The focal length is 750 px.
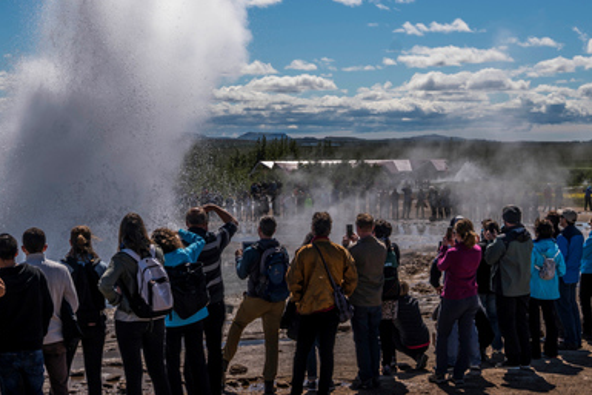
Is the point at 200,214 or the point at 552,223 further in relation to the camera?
the point at 552,223

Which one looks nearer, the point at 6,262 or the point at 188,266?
the point at 6,262

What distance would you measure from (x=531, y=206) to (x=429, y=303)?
1201 inches

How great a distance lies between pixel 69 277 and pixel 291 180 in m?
54.1

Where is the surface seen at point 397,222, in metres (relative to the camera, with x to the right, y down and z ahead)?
(5.82, 1.39, 42.87)

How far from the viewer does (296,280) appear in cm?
813

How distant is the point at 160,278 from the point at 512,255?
4.57m

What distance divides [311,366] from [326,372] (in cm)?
79

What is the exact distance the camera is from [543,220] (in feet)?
31.5

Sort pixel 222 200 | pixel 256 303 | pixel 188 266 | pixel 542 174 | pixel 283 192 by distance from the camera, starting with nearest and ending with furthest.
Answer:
pixel 188 266 → pixel 256 303 → pixel 222 200 → pixel 283 192 → pixel 542 174

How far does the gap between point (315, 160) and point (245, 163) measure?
24.5ft

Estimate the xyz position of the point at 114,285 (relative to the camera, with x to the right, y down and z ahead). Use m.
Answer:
(-1.62, 0.78, 6.76)

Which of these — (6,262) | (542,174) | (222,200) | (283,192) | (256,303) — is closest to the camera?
(6,262)

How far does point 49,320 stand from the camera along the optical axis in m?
6.39

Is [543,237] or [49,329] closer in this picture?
[49,329]

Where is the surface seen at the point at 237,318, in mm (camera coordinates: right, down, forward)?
(-691, 1434, 8997)

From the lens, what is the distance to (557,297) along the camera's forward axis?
10.0m

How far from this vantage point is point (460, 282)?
29.3 feet

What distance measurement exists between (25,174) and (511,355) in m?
16.4

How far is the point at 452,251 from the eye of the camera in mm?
8721

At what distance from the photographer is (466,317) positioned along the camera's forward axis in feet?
30.0

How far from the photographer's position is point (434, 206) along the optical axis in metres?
42.8

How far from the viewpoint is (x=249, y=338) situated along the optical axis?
14100 millimetres
